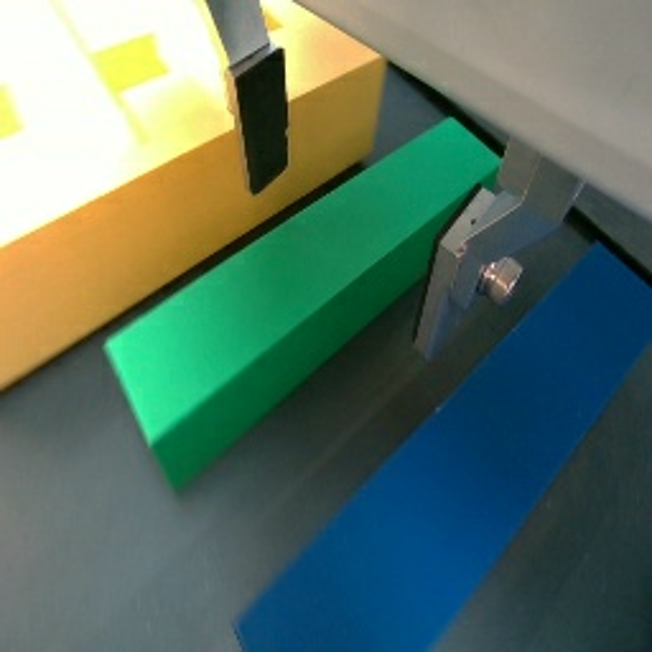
1. the depth at pixel column 452, row 508? Answer in cm.
~12.4 centimeters
2. nearer the camera? pixel column 281, row 592 or pixel column 508, row 362
pixel column 281, row 592
3. How far off is pixel column 44, row 192 from pixel column 281, row 592? Answer in cm.
~13.7 centimeters
